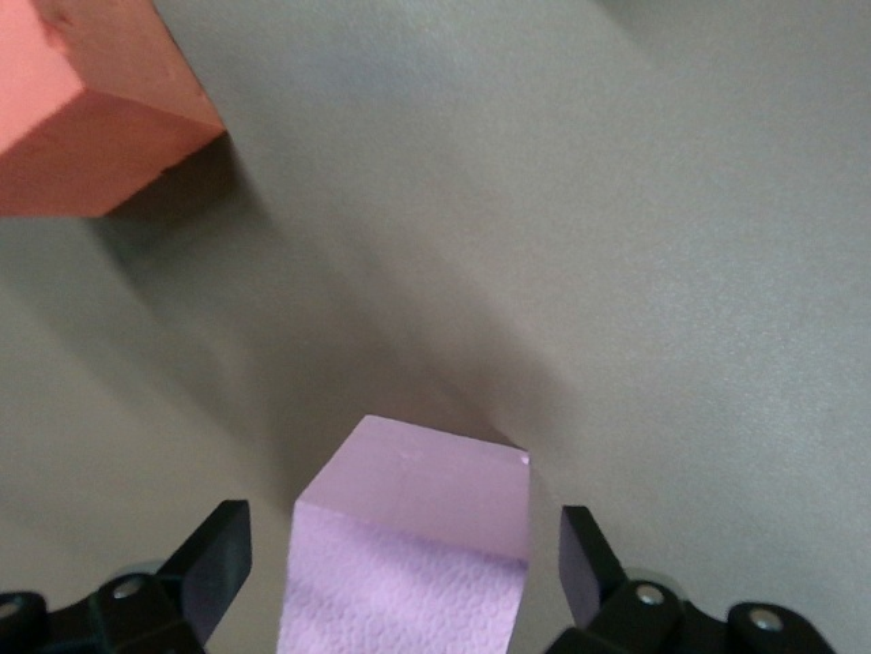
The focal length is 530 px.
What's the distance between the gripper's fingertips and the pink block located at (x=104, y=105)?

The fingertips are 14cm from the pink block located at (x=104, y=105).

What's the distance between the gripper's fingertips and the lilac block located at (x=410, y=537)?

The fingertips are 4cm from the lilac block located at (x=410, y=537).

